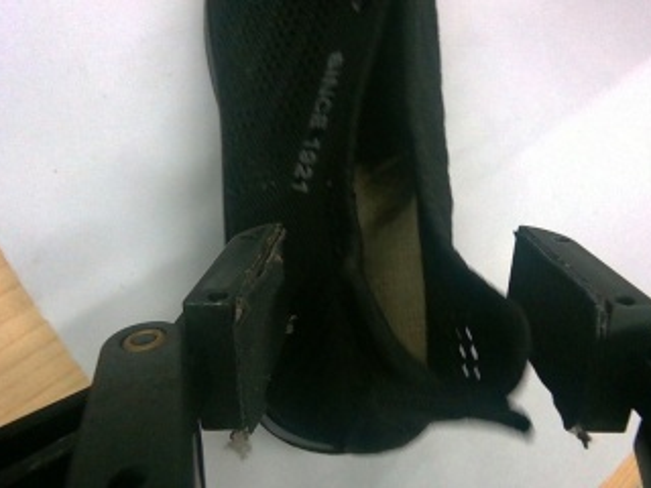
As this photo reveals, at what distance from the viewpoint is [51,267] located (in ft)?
0.588

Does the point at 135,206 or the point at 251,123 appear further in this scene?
the point at 135,206

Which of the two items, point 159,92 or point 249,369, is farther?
point 159,92

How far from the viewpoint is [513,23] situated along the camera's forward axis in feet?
0.739

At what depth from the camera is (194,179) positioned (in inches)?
7.55

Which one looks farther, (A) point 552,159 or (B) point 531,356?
(A) point 552,159

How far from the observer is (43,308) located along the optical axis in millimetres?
176

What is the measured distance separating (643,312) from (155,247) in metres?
0.168

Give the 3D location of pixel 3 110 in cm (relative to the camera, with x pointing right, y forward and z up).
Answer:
(-13.3, 19.3, 5.5)

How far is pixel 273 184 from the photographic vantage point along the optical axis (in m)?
0.127

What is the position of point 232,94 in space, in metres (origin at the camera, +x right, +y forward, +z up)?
(-0.028, 0.139, 0.046)

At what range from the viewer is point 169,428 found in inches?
2.14

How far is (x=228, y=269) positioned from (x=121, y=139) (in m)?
0.137

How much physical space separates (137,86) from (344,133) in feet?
0.438

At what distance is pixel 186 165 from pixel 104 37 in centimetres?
7.2

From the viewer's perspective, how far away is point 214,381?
7.6cm

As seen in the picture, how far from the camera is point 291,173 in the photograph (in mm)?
122

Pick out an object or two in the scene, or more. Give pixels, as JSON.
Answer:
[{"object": "heel collar", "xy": [436, 306]}]
